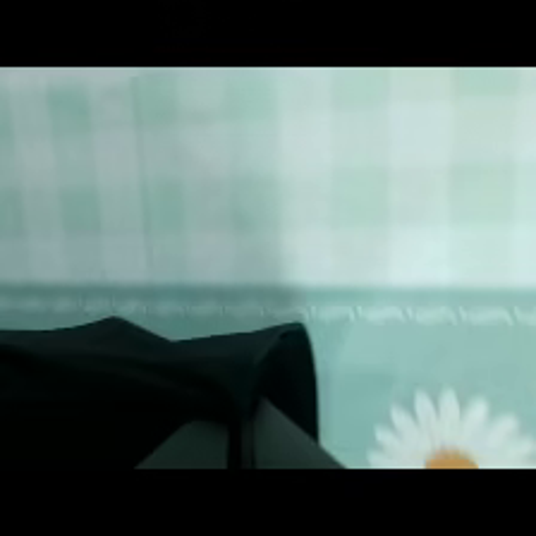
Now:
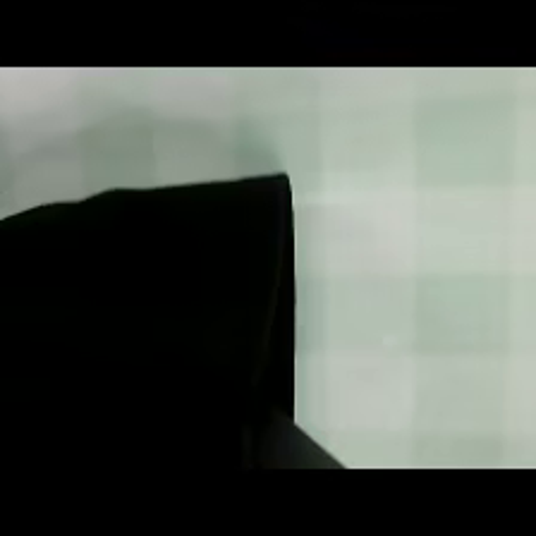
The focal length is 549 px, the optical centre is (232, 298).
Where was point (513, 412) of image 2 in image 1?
[501, 133]
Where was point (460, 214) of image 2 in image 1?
out of view
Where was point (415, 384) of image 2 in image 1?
[433, 121]
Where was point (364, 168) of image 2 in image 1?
out of view
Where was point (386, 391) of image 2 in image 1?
[413, 129]
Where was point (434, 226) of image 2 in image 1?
out of view
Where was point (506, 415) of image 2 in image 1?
[496, 136]
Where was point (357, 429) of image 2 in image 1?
[392, 160]
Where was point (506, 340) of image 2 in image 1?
out of view
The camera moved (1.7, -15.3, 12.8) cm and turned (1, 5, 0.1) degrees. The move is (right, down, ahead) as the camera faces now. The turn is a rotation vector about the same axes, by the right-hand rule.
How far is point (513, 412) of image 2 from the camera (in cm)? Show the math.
Same point in image 1: (501, 133)
Lens distortion: small
Without the rotation = (501, 133) rotated by (-1, -5, -0.1) degrees = (442, 149)
Parallax in y = 149 − 412 = -263 px
Pixels from centre = 149 − 298 = -149 px
Depth = (focal length × move down − pixels from centre × move ahead) ÷ parallax = (549 × (-15.3) − (-149) × 12.8) ÷ (-263) = (-8399.7 − (-1907.2)) ÷ (-263) = -6492.5 ÷ (-263) = 24.7 cm
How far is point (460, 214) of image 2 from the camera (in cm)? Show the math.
Same point in image 1: out of view, so can't triangulate
Depth ≈ 23.5 cm
